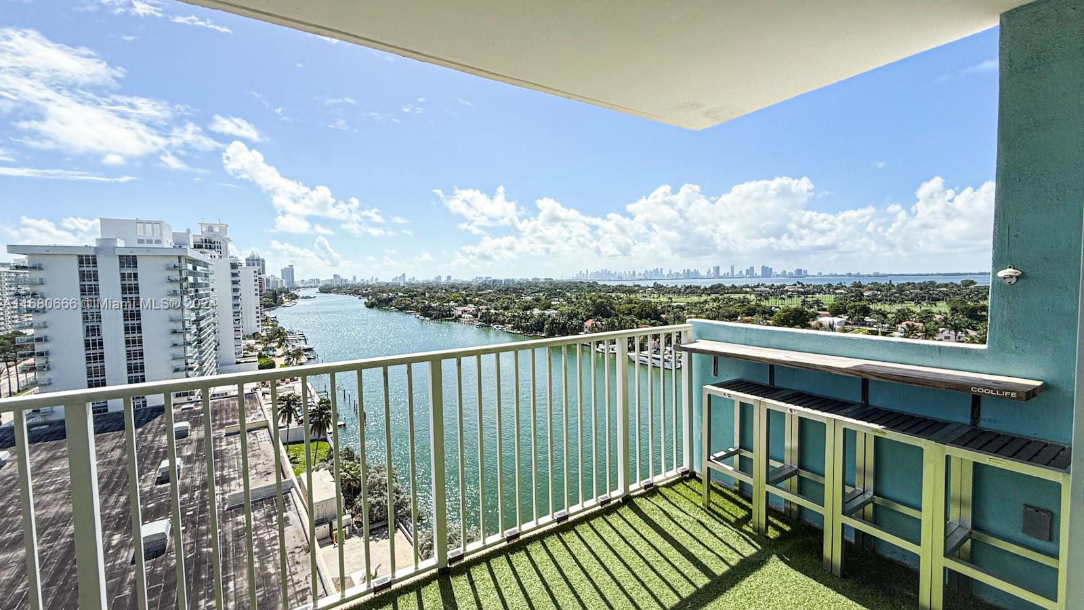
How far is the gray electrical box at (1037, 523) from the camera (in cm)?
168.2
